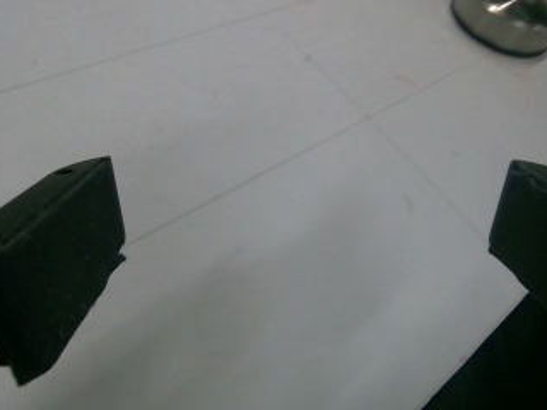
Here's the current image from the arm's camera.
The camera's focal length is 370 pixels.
Of the lid near (511,21) and the spot at pixel (358,345), the one in front from the camera's view is the spot at pixel (358,345).
The spot at pixel (505,347) is at a depth of 0.141 m.
In camera coordinates, the spot at pixel (279,327) has a depth of 0.132 m.
